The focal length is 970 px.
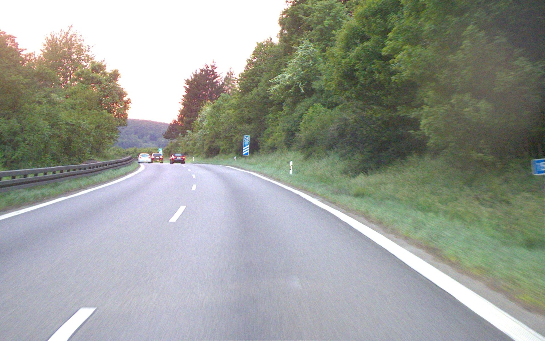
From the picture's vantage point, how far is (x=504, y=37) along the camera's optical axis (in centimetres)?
2280

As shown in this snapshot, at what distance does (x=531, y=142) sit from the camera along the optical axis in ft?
85.4

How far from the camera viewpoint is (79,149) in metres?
69.6

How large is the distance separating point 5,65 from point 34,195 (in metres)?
29.3

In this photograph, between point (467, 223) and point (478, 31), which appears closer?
point (467, 223)

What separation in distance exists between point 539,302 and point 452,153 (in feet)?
71.8

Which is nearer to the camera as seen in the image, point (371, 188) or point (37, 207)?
point (37, 207)

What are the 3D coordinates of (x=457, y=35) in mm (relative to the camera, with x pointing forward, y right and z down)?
(24390, 4676, -3261)

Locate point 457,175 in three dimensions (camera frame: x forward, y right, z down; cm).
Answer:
(2941, 567, 26)

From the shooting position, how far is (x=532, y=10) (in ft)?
77.3

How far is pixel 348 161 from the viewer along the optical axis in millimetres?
48679

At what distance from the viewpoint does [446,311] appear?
928 cm

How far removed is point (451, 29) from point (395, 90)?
13.0 metres

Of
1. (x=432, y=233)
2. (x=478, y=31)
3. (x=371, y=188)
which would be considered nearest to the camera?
(x=432, y=233)

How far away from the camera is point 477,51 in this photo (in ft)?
75.2

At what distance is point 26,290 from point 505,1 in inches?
656

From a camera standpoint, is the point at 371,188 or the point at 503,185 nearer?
the point at 503,185

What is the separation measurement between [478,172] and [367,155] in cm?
1823

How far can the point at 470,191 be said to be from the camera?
24.1 m

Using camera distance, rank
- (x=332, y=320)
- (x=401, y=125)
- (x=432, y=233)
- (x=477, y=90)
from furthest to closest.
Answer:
(x=401, y=125) > (x=477, y=90) > (x=432, y=233) > (x=332, y=320)

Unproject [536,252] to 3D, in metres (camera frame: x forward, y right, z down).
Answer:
(12.13, 3.32, 1.05)

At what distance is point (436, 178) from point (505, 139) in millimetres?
3154

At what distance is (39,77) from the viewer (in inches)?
2769
